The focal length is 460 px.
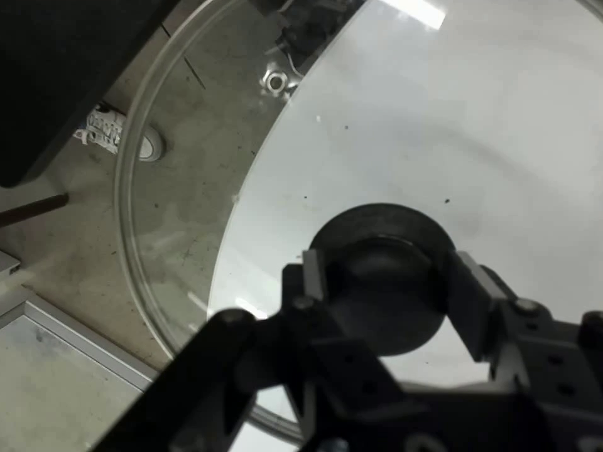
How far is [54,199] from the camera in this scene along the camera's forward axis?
4.438 feet

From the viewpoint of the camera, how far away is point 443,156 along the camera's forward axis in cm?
28.4

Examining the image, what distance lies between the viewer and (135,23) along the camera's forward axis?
247 mm

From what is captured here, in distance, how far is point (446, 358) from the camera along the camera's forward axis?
34.0 centimetres

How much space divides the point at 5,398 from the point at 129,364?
0.733 metres

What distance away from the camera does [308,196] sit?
1.046 feet

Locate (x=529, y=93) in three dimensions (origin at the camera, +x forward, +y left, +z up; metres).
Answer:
(0.259, -0.127, 0.074)

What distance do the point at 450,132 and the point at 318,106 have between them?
0.082m

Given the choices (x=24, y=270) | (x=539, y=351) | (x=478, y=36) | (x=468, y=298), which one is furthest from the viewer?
(x=24, y=270)

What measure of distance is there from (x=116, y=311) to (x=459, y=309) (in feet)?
4.955

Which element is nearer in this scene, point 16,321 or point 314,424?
point 314,424

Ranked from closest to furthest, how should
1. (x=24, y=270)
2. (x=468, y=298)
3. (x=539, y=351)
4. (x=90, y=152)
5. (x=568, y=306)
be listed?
(x=539, y=351), (x=468, y=298), (x=568, y=306), (x=90, y=152), (x=24, y=270)

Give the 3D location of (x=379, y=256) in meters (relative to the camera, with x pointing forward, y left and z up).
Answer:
(0.161, -0.027, -0.011)

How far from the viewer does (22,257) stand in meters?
1.533

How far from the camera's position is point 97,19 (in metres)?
0.254

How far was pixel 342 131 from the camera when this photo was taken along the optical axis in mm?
295

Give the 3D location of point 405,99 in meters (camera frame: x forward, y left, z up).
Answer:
(0.277, -0.062, 0.076)

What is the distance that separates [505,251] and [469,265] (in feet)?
0.523

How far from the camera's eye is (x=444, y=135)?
0.279m

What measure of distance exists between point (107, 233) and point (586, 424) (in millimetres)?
1460

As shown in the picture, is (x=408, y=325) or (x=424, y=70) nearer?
(x=408, y=325)

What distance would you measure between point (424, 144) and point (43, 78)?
0.237 meters

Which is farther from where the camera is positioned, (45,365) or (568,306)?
(45,365)
